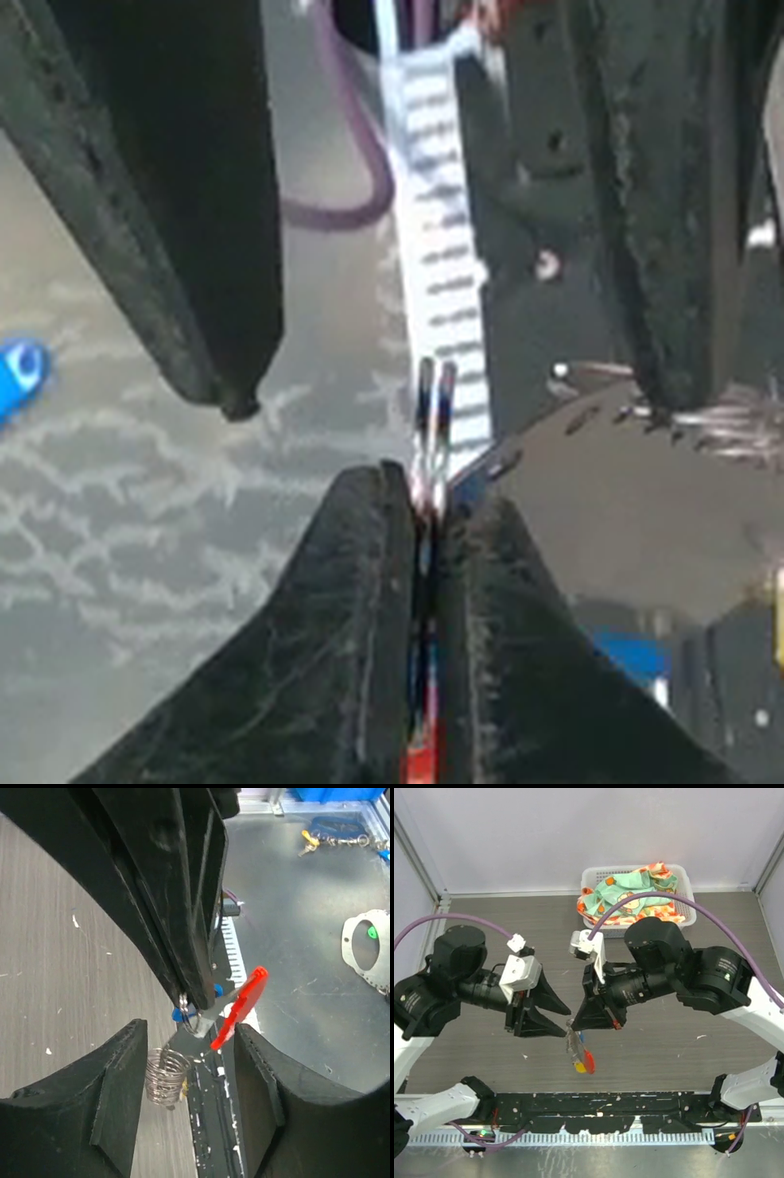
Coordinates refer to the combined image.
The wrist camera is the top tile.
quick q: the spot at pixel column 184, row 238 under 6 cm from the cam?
No.

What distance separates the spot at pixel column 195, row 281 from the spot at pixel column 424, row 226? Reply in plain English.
They're about 43.5 cm apart.

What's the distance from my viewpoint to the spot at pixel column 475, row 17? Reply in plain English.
Around 57.6 cm.

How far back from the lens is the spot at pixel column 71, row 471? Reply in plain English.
Looks like 61.7 cm.

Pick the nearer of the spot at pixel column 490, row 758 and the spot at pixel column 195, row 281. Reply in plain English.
The spot at pixel column 490, row 758, by the look of it.

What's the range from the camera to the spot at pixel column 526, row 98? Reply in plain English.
Maybe 56.0 cm.

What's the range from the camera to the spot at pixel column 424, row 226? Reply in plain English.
Around 57.2 cm.

